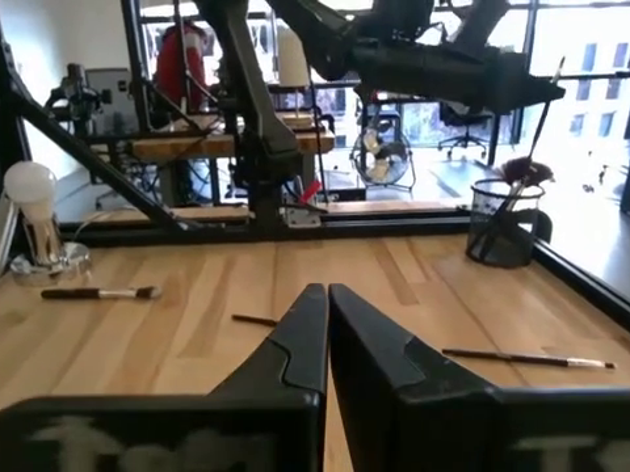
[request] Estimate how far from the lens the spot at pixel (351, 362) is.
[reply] approximately 0.082 metres
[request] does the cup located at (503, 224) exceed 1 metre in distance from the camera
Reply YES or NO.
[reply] NO
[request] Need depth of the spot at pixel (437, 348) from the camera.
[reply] approximately 0.407 metres
